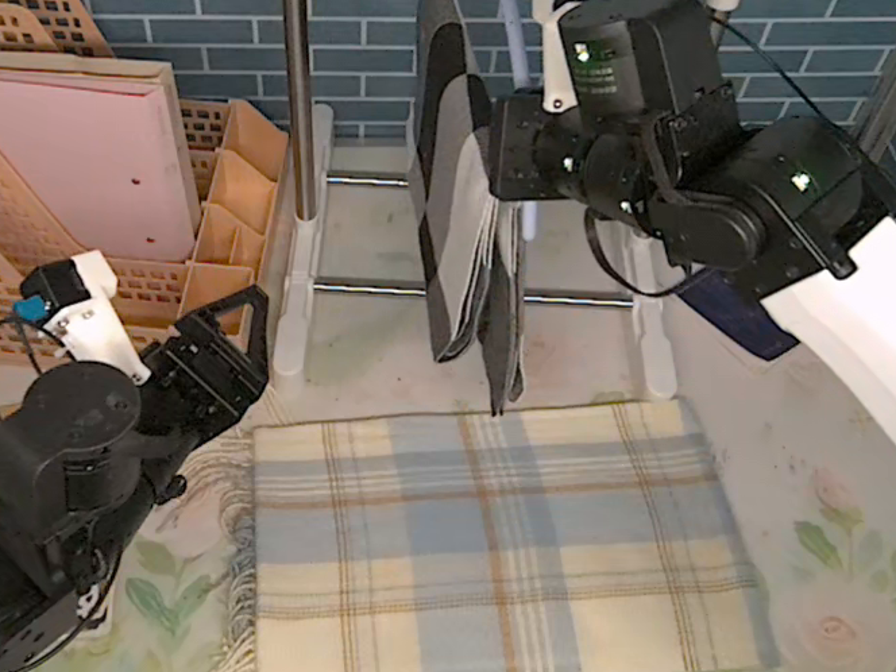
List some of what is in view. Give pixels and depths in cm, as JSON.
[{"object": "pink file folder", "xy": [105, 168], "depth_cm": 92.3}]
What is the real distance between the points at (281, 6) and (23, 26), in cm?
28.7
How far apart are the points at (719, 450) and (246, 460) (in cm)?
46.1
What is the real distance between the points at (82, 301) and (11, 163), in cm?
36.9
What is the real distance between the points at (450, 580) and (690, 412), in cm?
29.8
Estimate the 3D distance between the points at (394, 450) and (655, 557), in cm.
25.4
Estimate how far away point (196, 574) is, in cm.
89.5
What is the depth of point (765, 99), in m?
1.224
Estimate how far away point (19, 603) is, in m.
0.486
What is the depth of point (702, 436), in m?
0.980
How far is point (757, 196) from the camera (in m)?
0.443
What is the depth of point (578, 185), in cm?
56.8
